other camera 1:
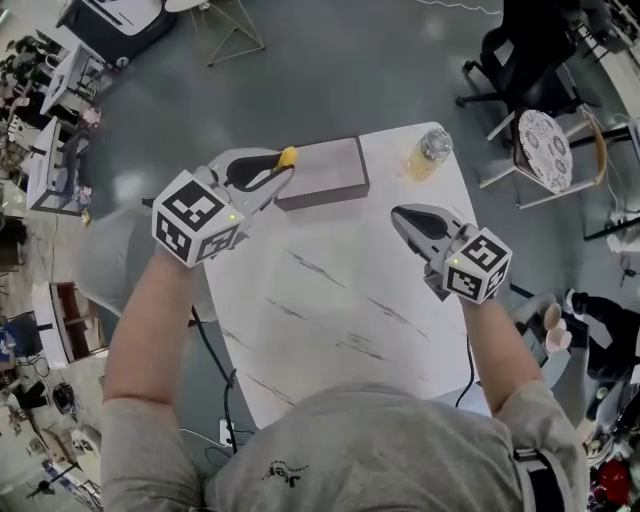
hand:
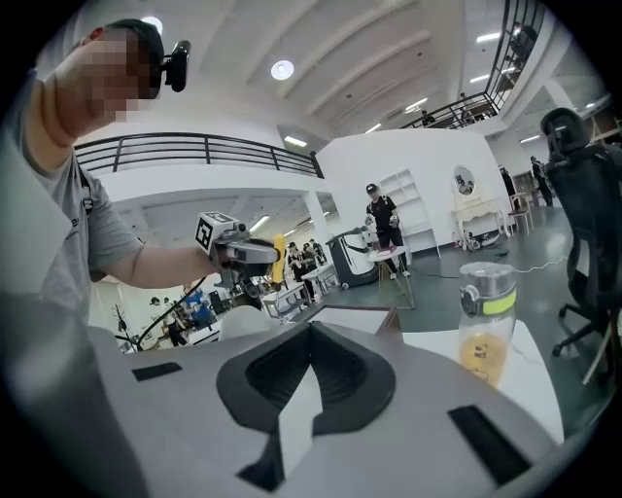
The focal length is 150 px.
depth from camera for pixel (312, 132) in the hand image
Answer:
14.4 feet
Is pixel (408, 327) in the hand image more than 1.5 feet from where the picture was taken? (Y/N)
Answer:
Y
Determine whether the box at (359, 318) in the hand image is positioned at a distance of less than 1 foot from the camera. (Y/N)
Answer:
Y
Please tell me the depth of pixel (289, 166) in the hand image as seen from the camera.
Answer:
10.8 feet
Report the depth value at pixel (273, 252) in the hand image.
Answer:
0.8 feet
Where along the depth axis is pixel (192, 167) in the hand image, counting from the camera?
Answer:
5.3 feet
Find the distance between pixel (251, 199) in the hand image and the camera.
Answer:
10.2 feet
